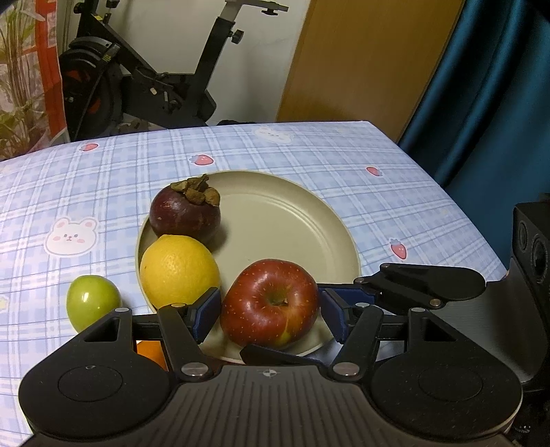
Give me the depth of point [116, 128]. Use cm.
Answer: It's 93.9 centimeters away.
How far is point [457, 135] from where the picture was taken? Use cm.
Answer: Its depth is about 45.0 centimeters.
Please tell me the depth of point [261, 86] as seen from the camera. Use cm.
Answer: I'd estimate 107.3 centimeters.
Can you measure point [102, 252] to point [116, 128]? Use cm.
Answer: Approximately 103.9 centimeters.
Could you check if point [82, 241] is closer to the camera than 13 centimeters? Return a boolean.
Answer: False
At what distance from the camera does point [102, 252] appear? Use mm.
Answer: Somewhere near 199 millimeters.
